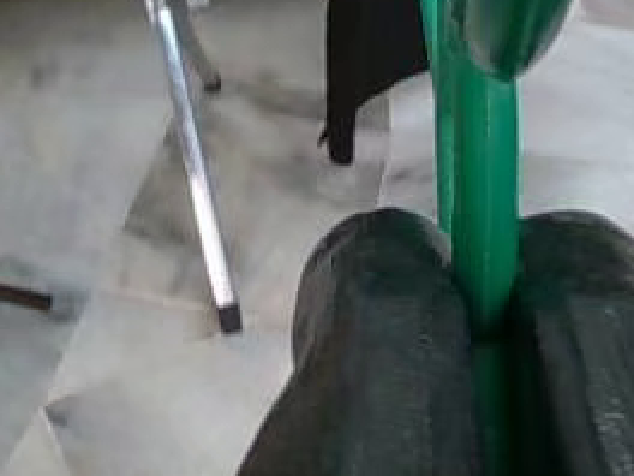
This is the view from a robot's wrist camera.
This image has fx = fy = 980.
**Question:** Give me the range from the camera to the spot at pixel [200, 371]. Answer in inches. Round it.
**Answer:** 40

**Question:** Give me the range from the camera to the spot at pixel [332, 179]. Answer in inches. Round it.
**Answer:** 47

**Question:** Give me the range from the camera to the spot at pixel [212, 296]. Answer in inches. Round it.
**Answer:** 43

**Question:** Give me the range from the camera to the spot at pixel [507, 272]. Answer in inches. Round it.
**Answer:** 3

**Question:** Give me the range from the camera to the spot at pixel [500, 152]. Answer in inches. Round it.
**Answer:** 3

